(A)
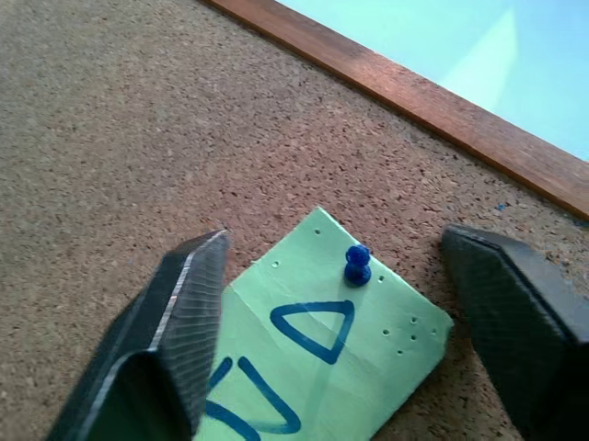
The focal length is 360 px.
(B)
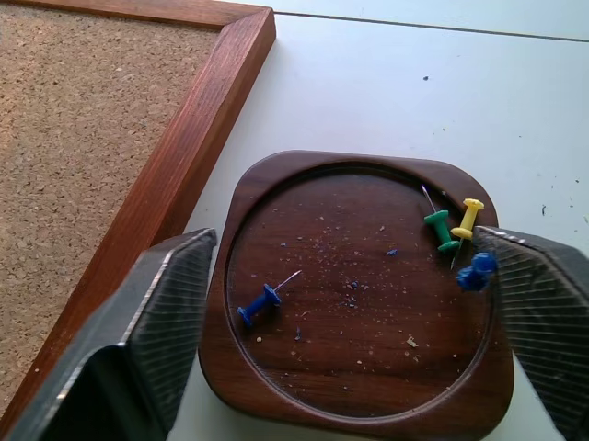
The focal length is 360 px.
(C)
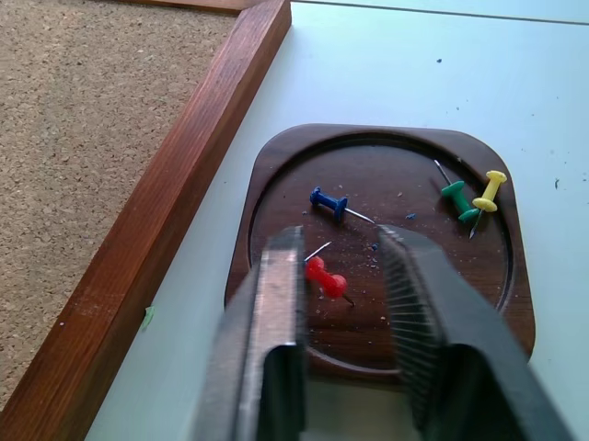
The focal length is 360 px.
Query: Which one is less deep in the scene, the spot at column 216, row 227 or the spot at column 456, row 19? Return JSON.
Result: {"estimate": "spot at column 216, row 227"}
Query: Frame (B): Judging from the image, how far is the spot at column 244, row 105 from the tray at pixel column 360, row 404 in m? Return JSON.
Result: {"estimate_m": 0.120}
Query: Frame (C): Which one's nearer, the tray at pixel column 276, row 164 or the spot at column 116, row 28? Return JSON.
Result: {"estimate": "tray at pixel column 276, row 164"}
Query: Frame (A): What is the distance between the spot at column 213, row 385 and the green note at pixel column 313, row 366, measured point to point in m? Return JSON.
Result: {"estimate_m": 0.026}
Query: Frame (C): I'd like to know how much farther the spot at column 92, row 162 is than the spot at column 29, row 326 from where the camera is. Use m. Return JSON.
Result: {"estimate_m": 0.030}
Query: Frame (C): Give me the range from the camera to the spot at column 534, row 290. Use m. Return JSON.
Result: {"estimate_m": 0.112}
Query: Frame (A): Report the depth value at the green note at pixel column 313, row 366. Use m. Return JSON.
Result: {"estimate_m": 0.092}
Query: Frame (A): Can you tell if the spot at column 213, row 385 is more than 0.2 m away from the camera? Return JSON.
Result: {"estimate": false}
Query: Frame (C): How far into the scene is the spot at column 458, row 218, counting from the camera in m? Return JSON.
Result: {"estimate_m": 0.123}
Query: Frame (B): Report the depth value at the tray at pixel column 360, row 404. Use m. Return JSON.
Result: {"estimate_m": 0.100}
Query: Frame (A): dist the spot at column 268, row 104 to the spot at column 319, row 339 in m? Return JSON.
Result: {"estimate_m": 0.087}
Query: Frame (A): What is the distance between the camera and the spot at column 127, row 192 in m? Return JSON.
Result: {"estimate_m": 0.121}
